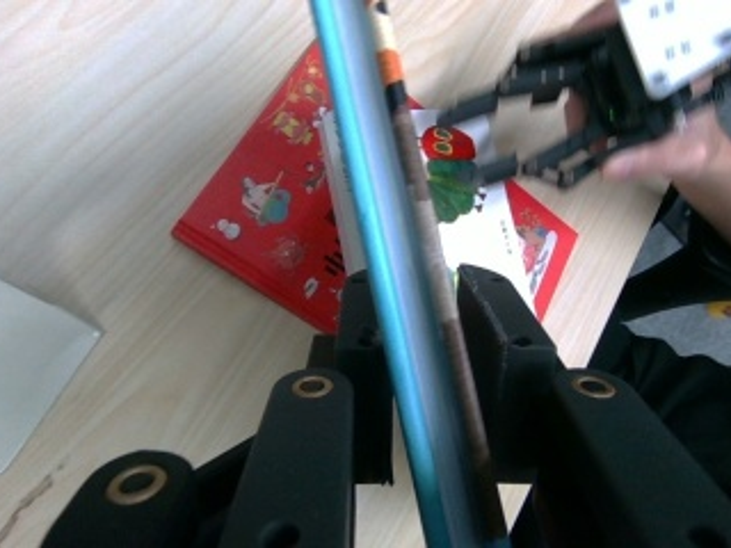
Input: 400 mm — is the spot at pixel (x=78, y=69) closer than that to the camera?
Output: yes
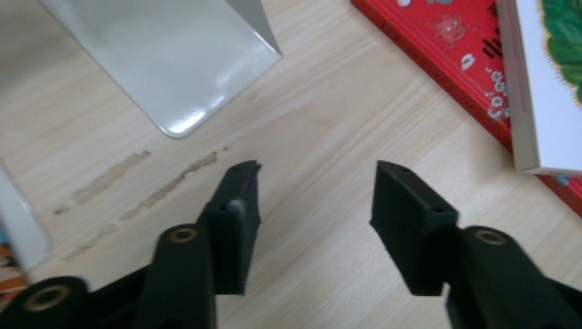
Input: 400 mm — is the spot at pixel (x=277, y=108) closer than that to the camera?
Output: yes
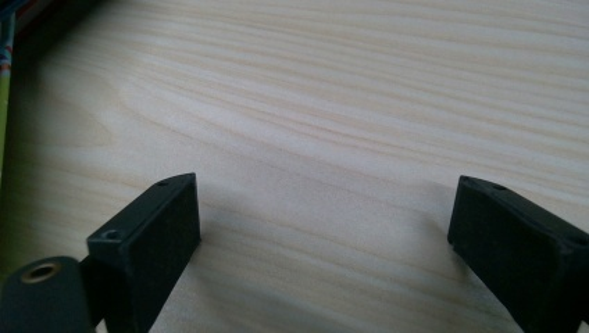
Input: 200 mm — is the spot at pixel (x=43, y=160) closer than that to the camera?
Output: yes
